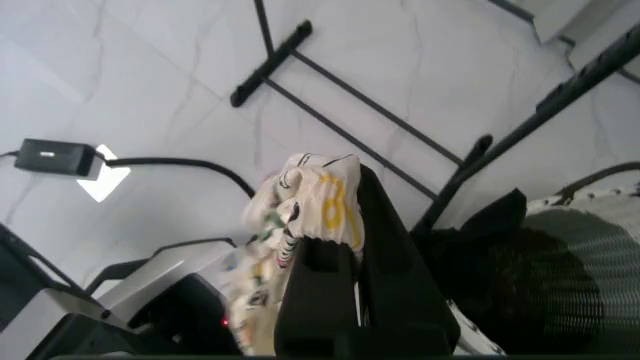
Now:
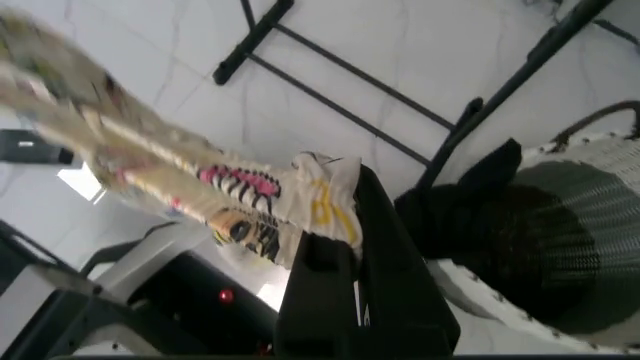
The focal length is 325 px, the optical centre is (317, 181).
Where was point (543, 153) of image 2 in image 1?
[548, 205]
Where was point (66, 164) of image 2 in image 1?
[82, 175]
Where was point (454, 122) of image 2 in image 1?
[463, 157]
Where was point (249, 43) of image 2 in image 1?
[266, 68]
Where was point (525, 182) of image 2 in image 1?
[532, 226]
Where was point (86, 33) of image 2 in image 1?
[112, 50]
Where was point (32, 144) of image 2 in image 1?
[53, 155]
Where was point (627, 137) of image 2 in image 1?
[633, 194]
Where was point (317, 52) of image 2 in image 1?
[332, 81]
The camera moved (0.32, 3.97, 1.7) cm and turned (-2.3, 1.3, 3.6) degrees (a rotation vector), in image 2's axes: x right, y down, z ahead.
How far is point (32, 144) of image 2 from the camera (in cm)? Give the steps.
Same point in image 1: (53, 155)
Lens distortion: small
With the camera's turn undone = (53, 155) rotated by (2.3, -1.3, -3.6) degrees = (38, 158)
Parallax in y = 158 - 144 = 14 px
Pixels from centre = 158 - 181 = -23 px
Depth = (focal length * move down - pixels from centre * move ahead) / parallax = (325 * 3.97 - (-23) * 1.7) / 14 = (1290.25 - (-39.1)) / 14 = 1329.35 / 14 = 95.0 cm
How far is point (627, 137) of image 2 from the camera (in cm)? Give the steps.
Same point in image 1: (633, 194)
Lens distortion: too large to triangulate
Estimated depth ~ 51.6 cm
